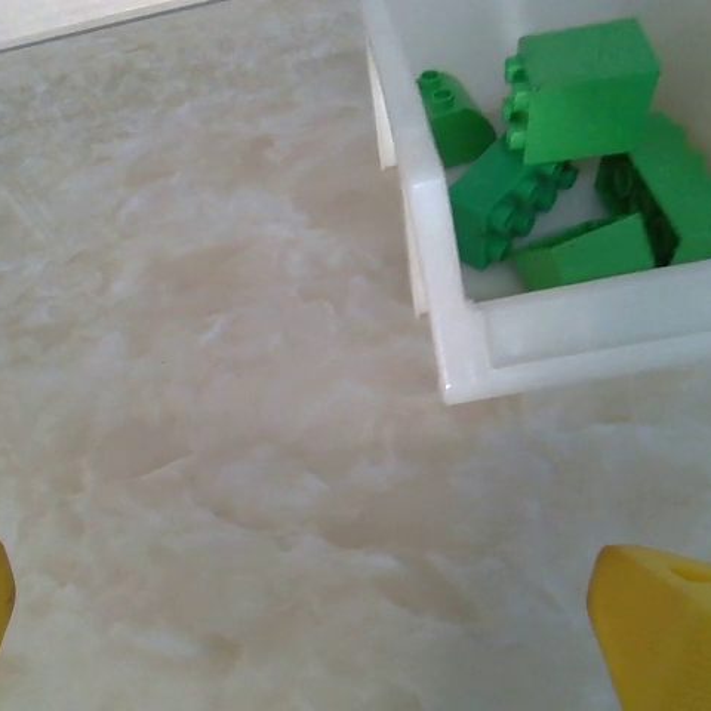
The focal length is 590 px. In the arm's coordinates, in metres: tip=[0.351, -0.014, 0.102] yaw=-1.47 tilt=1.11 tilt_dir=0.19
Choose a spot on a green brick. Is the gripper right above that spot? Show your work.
Green brick: at (602, 248)
Where the gripper would land: (354, 668)
Gap right in the picture ≈ 0.092 m
Gap up in the picture ≈ 0.115 m
Picture right, in the arm's axes = (cos(yaw), sin(yaw)) = (cos(-1.47), sin(-1.47)) = (0.101, -0.995)
Picture up, in the arm's axes = (-sin(yaw), cos(yaw)) = (0.995, 0.101)
Move = gap right × picture right + gap up × picture up = 0.092 × (0.101, -0.995) + 0.115 × (0.995, 0.101) = (0.124, -0.080) m
Target = tip + move = (0.351, -0.014) + (0.124, -0.080) = (0.475, -0.094) m
Length of the move = √(0.124² + (-0.080)²) = 0.148 m
Lined up (within 0.02 m)? 0.148 ≥ 0.02, so no
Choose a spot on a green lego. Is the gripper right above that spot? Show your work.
Green lego: at (581, 82)
Where the gripper would land: (354, 668)
Gap right in the picture ≈ 0.090 m
Gap up in the picture ≈ 0.155 m
Picture right, in the arm's axes = (cos(yaw), sin(yaw)) = (cos(-1.47), sin(-1.47)) = (0.101, -0.995)
Picture up, in the arm's axes = (-sin(yaw), cos(yaw)) = (0.995, 0.101)
Move = gap right × picture right + gap up × picture up = 0.090 × (0.101, -0.995) + 0.155 × (0.995, 0.101) = (0.163, -0.074) m
Target = tip + move = (0.351, -0.014) + (0.163, -0.074) = (0.514, -0.088) m
Length of the move = √(0.163² + (-0.074)²) = 0.179 m
Lined up (within 0.02 m)? 0.179 ≥ 0.02, so no
